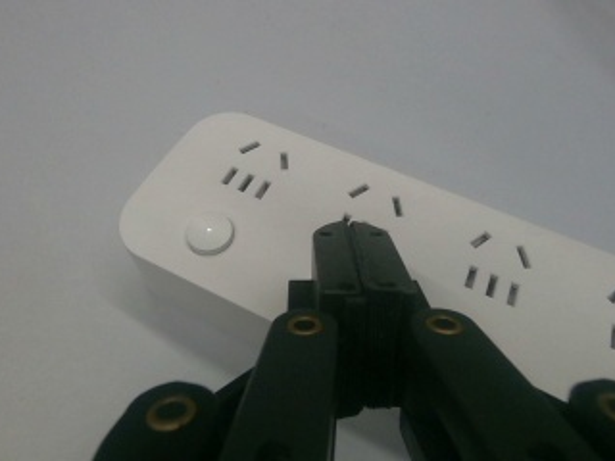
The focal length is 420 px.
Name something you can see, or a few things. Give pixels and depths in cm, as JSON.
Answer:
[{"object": "round button", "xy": [210, 233], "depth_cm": 13.0}]

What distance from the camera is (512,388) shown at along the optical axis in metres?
0.06

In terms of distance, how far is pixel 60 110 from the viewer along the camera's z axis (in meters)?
0.20

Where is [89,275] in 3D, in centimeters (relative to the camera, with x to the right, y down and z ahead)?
(-8.1, 1.7, 15.4)

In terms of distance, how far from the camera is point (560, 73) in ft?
0.76

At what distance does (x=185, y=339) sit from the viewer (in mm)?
144

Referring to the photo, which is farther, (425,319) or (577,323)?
(577,323)

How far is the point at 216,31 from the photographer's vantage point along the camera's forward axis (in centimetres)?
23.5

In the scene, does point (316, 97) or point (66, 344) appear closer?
point (66, 344)

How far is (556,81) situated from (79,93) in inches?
9.79

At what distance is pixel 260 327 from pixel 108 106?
14.2 centimetres

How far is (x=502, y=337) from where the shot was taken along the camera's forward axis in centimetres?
11.9

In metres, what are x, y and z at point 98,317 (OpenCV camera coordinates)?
(-0.074, 0.031, 0.146)

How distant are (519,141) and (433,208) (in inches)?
3.64

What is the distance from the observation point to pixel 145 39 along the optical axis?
228 mm

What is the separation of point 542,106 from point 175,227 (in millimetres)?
194

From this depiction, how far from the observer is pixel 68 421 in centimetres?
12.8

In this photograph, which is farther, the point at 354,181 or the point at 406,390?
the point at 354,181
